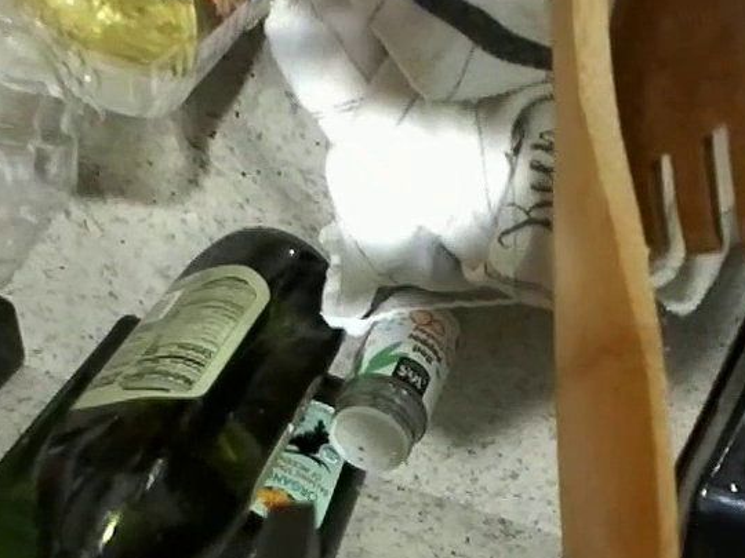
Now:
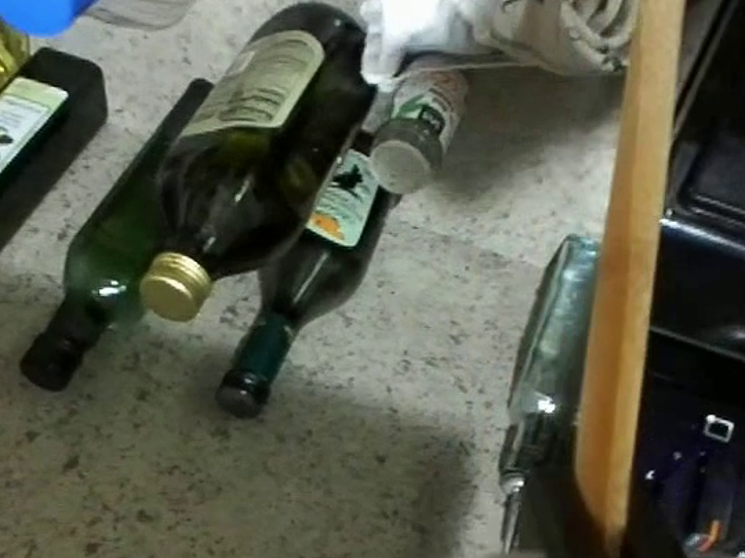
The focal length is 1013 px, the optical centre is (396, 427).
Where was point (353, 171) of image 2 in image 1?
[318, 429]
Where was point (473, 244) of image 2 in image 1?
[475, 508]
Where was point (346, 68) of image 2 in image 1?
[303, 307]
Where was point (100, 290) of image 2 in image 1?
out of view
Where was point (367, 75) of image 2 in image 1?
[329, 316]
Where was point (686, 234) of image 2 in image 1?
out of view
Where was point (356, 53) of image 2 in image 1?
[315, 288]
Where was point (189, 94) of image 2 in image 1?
[112, 336]
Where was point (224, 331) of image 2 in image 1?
out of view
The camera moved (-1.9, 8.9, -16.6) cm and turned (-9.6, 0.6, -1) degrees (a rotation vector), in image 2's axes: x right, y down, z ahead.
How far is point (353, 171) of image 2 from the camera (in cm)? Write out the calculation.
Match in image 1: (318, 429)
Lens distortion: small
Without the rotation = (318, 429) rotated by (9.6, -0.6, 1) degrees = (308, 256)
Parallax in y = 256 - 171 = 85 px
Pixels from centre = 256 - 427 = -171 px
Depth = (focal length * move down - pixels from centre * move ahead) / parallax = (1013 * 8.9 - (-171) * (-16.6)) / 85 = (9015.7 - 2838.6) / 85 = 6177.1 / 85 = 72.7 cm
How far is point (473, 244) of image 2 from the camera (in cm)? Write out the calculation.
Match in image 1: (475, 508)
Lens distortion: small
Without the rotation = (475, 508) rotated by (9.6, -0.6, 1) degrees = (464, 339)
Parallax in y = 339 - 244 = 95 px
Pixels from centre = 339 - 427 = -88 px
Depth = (focal length * move down - pixels from centre * move ahead) / parallax = (1013 * 8.9 - (-88) * (-16.6)) / 95 = (9015.7 - 1460.8) / 95 = 7554.9 / 95 = 79.5 cm
